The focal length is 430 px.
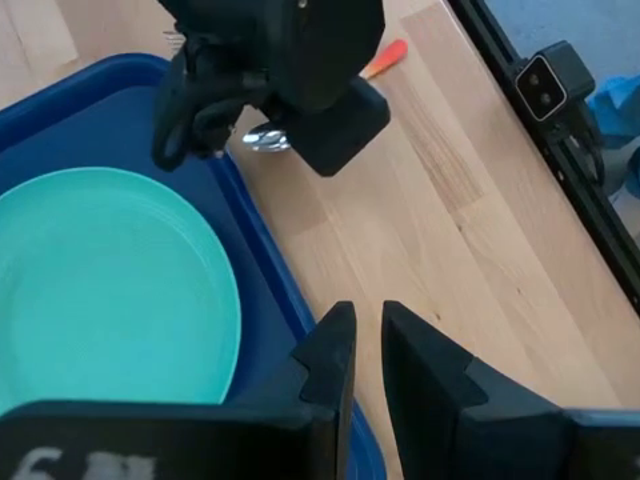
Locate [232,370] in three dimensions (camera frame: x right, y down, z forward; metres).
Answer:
(-0.064, 0.096, 0.319)

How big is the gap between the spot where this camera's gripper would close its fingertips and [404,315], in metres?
0.017

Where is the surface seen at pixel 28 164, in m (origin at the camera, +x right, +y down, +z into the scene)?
(-0.266, -0.069, 0.396)

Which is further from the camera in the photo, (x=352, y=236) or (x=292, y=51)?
(x=352, y=236)

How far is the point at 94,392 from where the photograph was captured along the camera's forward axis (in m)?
0.351

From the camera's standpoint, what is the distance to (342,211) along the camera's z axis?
37.3cm

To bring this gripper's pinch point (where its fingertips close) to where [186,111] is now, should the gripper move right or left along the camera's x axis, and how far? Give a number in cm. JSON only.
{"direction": "left", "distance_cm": 9.4}

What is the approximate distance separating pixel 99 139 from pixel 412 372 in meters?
0.404

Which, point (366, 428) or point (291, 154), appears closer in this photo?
point (366, 428)

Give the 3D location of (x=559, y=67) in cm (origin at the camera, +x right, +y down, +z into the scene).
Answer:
(18.3, -13.2, 32.6)

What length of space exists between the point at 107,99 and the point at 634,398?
1.700 ft

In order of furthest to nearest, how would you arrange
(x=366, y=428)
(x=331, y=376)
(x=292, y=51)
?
(x=366, y=428)
(x=292, y=51)
(x=331, y=376)

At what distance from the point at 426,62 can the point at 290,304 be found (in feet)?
0.825

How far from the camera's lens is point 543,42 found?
1201mm

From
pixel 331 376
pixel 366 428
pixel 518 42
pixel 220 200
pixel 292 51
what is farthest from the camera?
pixel 518 42

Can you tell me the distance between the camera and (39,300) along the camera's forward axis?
368mm

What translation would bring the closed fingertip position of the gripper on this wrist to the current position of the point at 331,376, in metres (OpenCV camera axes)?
(-0.010, 0.001, -0.043)

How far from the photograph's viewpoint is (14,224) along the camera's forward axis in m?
0.365

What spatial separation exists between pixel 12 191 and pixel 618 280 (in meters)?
0.507

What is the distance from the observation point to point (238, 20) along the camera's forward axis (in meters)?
0.185

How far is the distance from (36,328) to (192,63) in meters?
0.265

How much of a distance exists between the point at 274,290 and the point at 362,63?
207 mm

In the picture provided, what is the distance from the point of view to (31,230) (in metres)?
0.371

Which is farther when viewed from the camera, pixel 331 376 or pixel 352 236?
pixel 352 236

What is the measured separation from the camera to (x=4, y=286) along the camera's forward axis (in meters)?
0.368

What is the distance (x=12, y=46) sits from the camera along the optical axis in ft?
1.375

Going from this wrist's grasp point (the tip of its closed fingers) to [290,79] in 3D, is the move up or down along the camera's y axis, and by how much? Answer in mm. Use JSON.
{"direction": "up", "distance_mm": 88}
